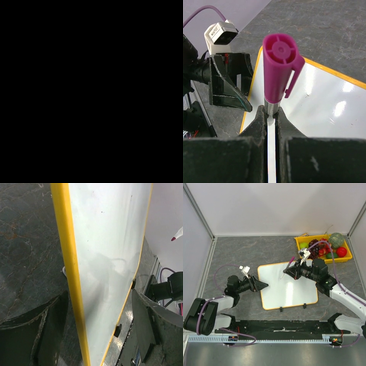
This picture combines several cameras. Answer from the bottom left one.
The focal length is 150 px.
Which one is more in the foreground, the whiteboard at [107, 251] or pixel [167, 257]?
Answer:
whiteboard at [107, 251]
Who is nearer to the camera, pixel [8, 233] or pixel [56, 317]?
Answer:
pixel [56, 317]
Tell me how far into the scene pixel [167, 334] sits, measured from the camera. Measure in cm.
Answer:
7.1
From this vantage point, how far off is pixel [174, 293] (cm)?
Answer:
47.9
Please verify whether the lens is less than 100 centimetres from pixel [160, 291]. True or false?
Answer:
true
